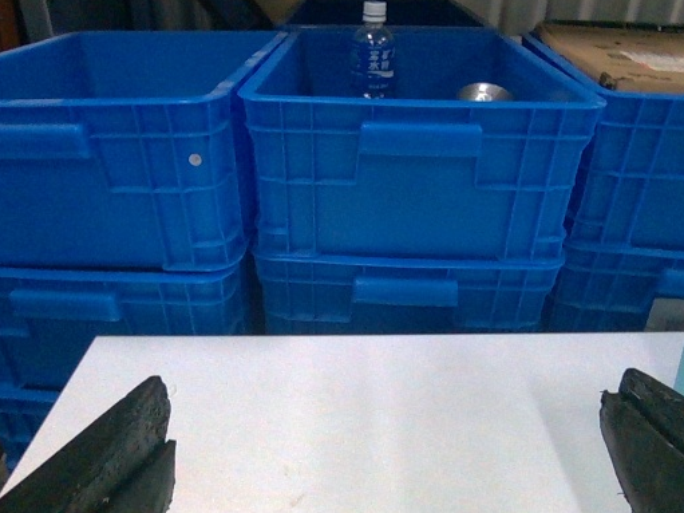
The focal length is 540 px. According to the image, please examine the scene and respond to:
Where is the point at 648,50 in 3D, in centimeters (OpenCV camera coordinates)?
(40.8, -27.5, 71.6)

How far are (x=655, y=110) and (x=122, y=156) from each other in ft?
1.54

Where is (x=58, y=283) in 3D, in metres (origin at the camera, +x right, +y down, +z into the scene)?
(-0.267, 0.025, 0.511)

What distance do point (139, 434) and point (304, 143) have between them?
41.2 cm

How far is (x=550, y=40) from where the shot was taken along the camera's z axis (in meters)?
0.73

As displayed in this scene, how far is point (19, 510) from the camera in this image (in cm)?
6.7

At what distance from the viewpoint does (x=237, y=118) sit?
1.584ft

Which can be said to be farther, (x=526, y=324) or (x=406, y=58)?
(x=406, y=58)

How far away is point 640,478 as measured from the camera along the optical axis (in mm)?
93

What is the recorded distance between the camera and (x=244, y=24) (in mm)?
1230

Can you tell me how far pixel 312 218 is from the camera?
51.6 cm

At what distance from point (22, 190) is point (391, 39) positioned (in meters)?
0.50

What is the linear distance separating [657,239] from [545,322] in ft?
0.49

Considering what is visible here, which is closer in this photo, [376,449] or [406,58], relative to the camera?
[376,449]

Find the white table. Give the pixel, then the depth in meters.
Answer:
(375, 435), 0.414 meters

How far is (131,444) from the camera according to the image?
0.276 feet

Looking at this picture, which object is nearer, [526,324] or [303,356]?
[303,356]

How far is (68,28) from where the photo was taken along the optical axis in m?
0.89
